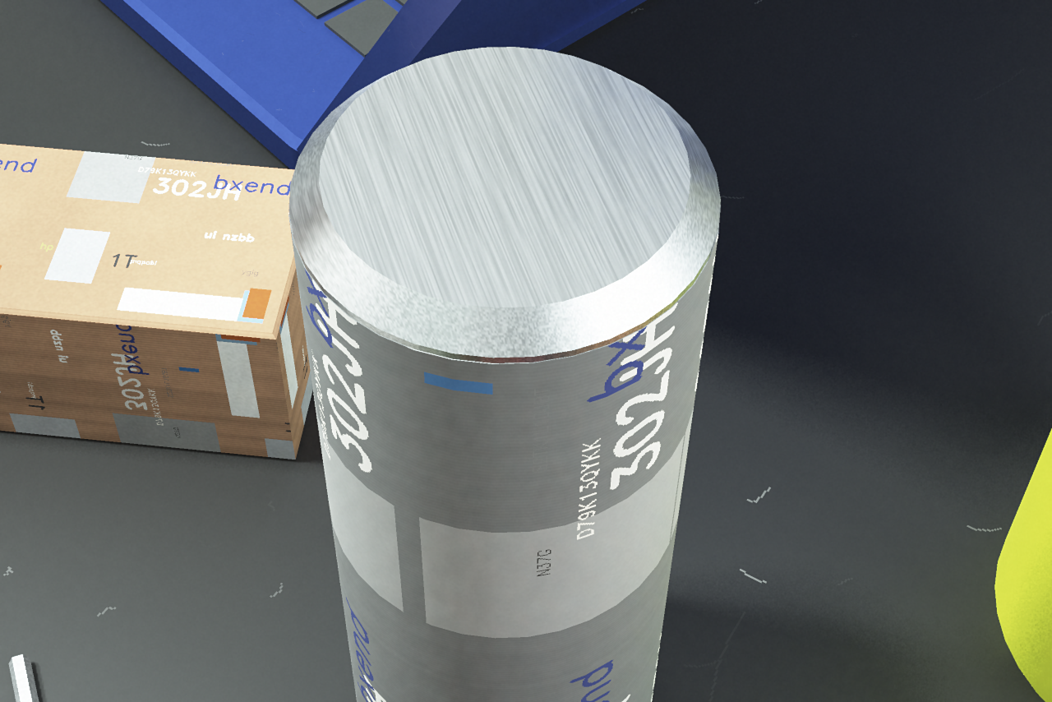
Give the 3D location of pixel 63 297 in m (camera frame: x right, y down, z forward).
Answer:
(-0.087, -0.010, 0.316)

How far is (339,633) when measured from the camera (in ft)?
1.034

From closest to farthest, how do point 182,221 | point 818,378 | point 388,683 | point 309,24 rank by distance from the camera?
1. point 388,683
2. point 182,221
3. point 818,378
4. point 309,24

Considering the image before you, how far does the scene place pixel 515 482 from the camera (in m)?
0.209

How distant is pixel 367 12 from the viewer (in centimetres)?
41.1

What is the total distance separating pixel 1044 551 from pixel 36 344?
0.189 m

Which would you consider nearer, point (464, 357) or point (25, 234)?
point (464, 357)

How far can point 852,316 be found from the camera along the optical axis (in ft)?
1.204

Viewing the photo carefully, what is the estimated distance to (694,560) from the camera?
1.071 ft

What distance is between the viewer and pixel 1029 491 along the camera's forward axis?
1.003 ft

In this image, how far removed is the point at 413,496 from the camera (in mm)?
216

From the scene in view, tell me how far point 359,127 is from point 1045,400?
198 mm

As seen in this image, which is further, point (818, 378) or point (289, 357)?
point (818, 378)

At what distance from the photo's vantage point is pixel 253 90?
394 mm

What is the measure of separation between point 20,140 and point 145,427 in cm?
10.1

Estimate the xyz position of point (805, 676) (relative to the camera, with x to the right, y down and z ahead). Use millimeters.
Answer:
(52, 60, 311)

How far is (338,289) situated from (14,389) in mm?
159
